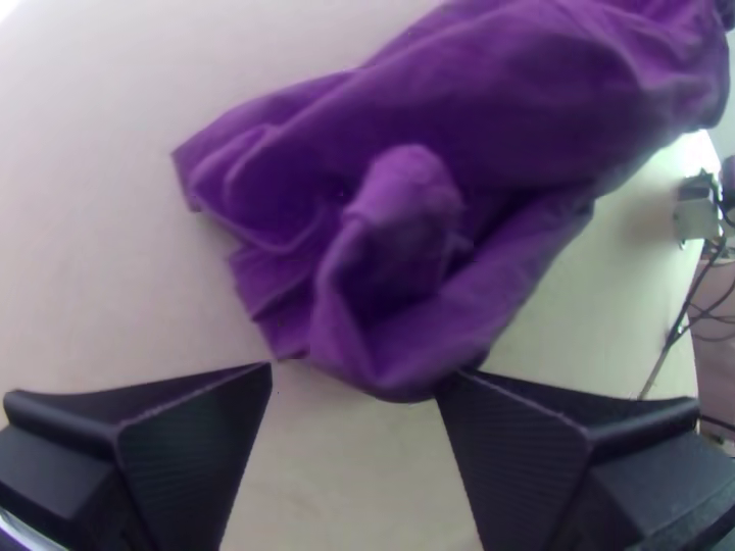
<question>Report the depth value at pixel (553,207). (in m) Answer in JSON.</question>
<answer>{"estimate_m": 0.120}</answer>
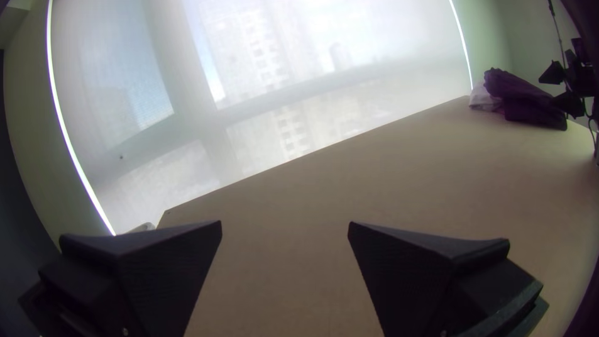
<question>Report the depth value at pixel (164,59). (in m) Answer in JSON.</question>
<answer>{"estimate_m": 0.513}</answer>
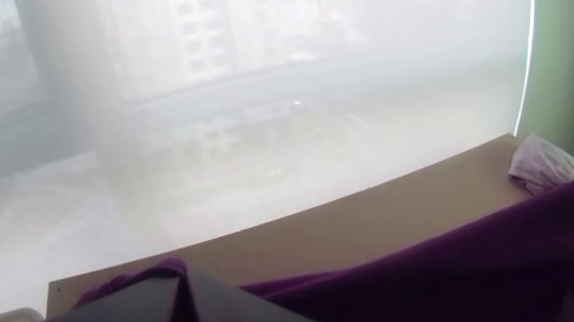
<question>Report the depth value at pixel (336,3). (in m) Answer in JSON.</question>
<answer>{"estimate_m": 0.694}</answer>
